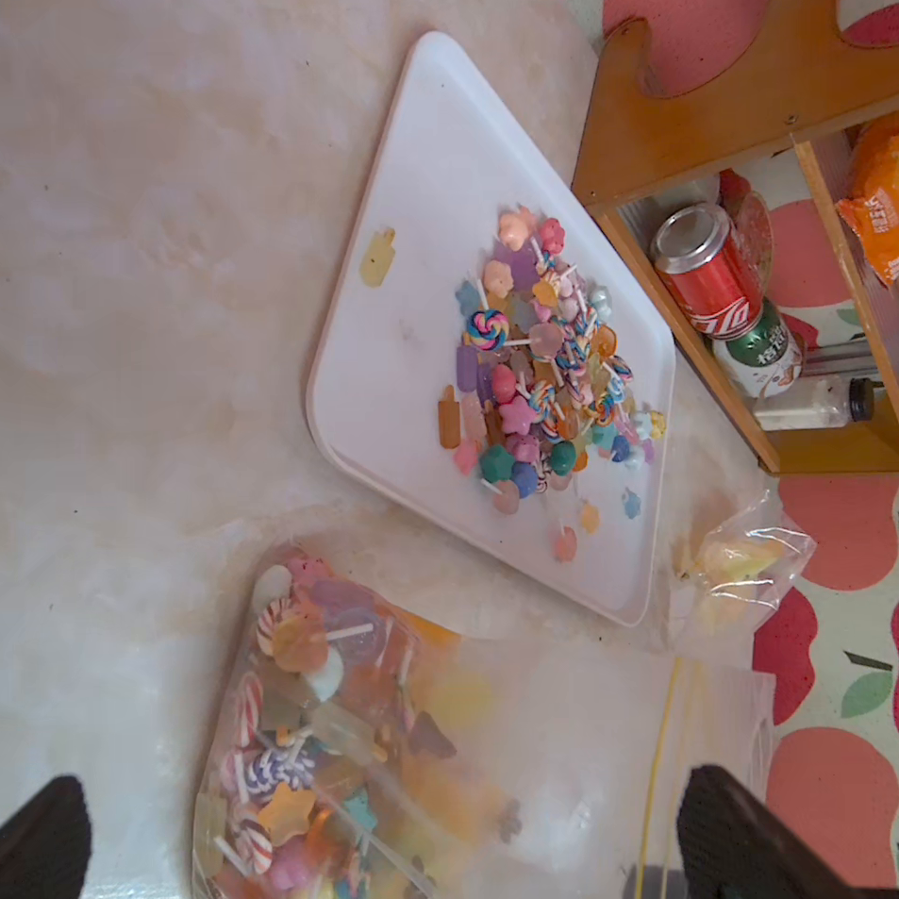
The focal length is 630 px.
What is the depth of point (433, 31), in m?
0.39
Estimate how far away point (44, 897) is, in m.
0.08
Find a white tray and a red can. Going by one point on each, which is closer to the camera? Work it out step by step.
White tray: at (459, 164), depth: about 41.1 cm
Red can: at (718, 291), depth: about 54.5 cm
Depths: 41.1 < 54.5
Closer: white tray
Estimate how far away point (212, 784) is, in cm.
25.3
